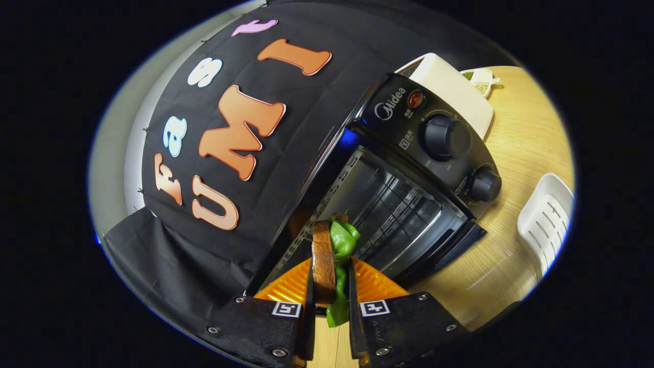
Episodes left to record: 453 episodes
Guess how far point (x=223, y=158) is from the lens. 53.3 cm.
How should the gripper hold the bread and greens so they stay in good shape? Grip them gently but steadily, so the bread isn't crushed and the leaves don't slip out.
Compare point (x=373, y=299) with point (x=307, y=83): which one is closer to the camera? Point (x=373, y=299).
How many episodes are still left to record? 453 episodes
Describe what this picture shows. A fisheye view shows a gripper holding bread with green leaves in front of a black Midea oven on a wooden surface, with colourful letters on a black cloth behind.
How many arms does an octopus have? Eight arms
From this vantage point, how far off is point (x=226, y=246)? 70.9 cm.
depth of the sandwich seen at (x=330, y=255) 11.3 cm.
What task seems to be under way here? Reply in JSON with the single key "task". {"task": "moving a piece of bread with green leaves using a gripper"}
